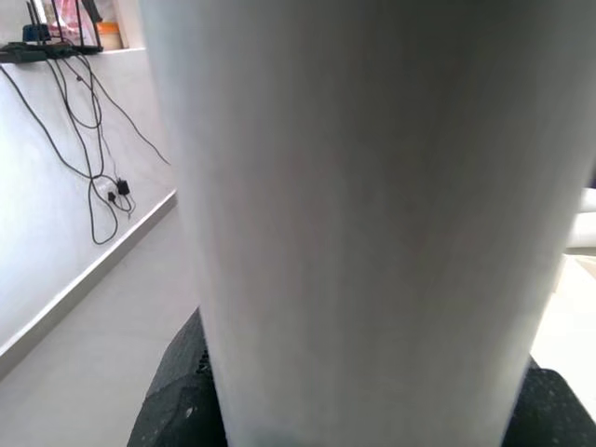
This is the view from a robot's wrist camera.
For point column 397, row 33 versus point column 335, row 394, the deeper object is point column 335, row 394.
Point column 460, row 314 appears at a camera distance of 5 cm.
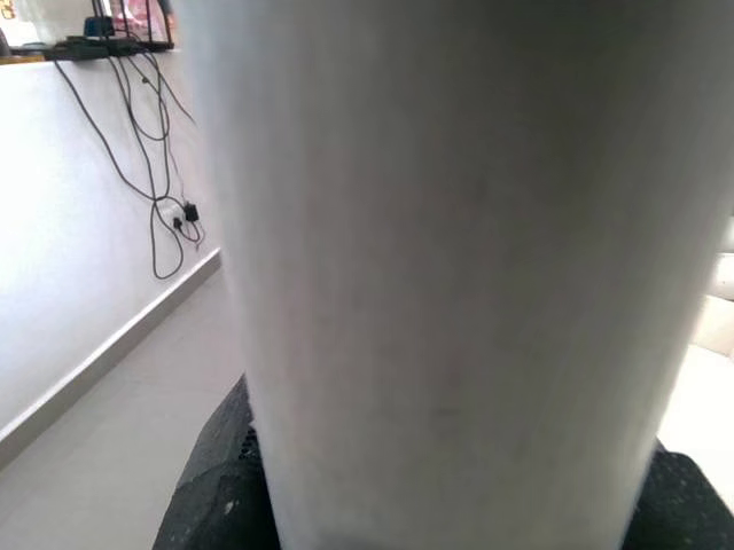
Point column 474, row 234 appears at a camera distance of 5 cm.
